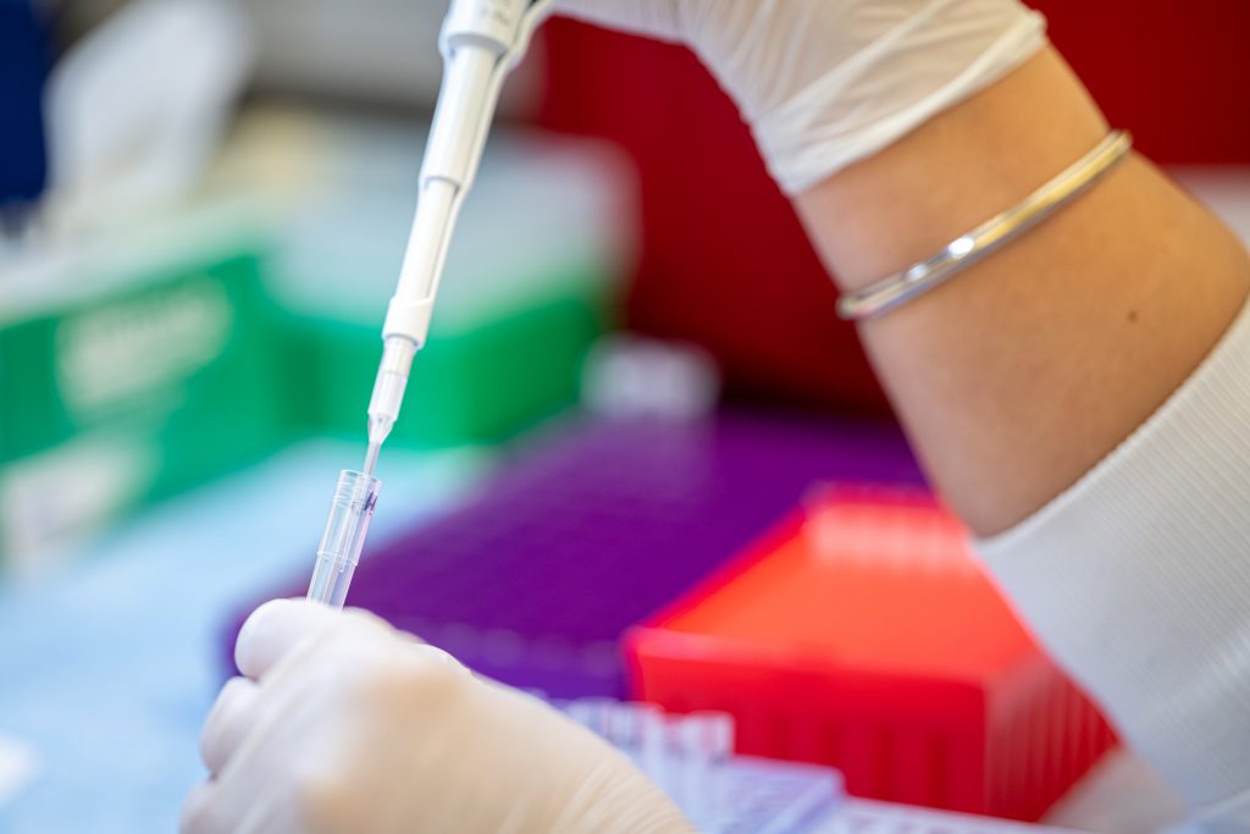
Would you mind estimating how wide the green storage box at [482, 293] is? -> about 12 centimetres
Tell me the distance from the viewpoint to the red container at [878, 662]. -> about 54 centimetres
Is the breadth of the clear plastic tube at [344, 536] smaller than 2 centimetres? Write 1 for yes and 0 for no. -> 1
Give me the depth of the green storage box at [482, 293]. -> about 82 centimetres
